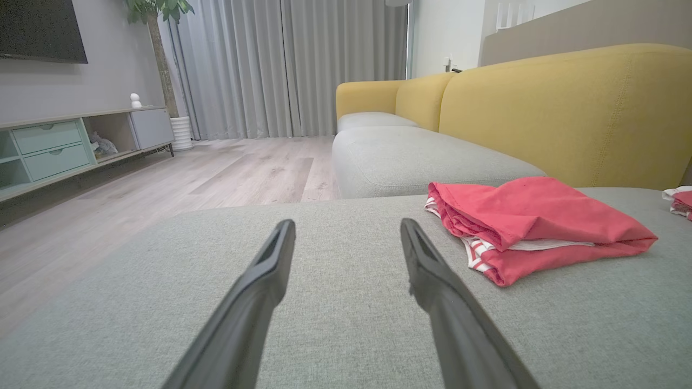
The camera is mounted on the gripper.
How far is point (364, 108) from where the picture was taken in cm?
285 cm

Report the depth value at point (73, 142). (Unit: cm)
161 cm

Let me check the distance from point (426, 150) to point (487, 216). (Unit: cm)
63 cm

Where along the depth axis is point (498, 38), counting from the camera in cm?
152 cm

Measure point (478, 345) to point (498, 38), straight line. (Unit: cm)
199 cm

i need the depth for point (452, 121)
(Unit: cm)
148 cm

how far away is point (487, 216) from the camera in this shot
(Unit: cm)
30 cm

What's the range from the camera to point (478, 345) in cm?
6 cm

